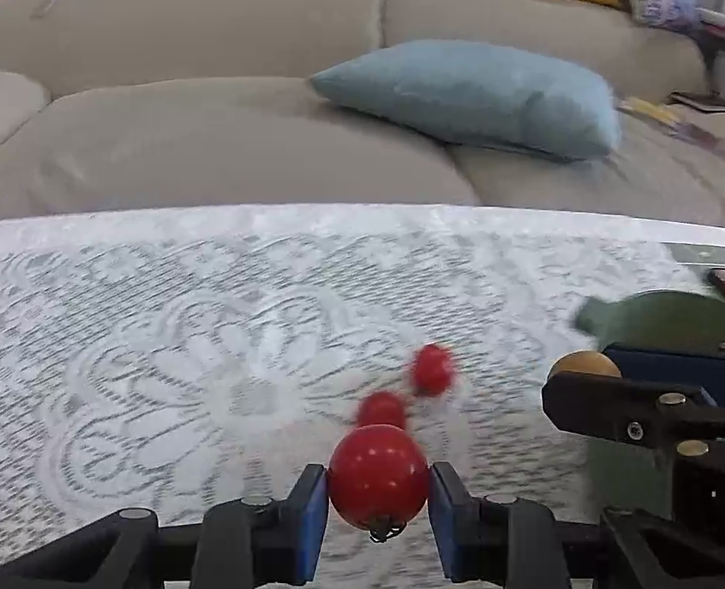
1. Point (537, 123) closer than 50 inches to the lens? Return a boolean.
true
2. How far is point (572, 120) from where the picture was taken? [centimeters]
70.3 centimeters
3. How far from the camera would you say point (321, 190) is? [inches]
24.0 inches
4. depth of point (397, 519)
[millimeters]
137 millimeters
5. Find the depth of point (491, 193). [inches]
27.8 inches
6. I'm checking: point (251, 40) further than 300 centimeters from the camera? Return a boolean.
false
